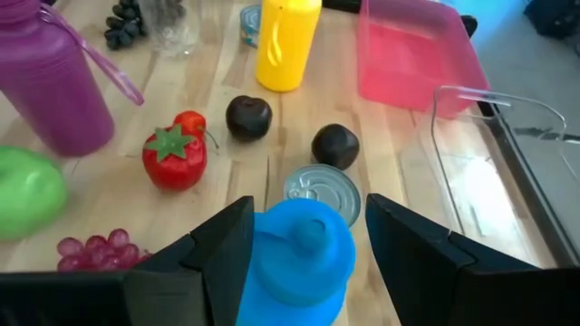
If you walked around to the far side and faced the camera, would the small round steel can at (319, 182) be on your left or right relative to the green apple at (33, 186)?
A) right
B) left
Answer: B
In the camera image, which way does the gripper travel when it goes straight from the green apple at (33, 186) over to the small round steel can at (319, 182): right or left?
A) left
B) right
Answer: B
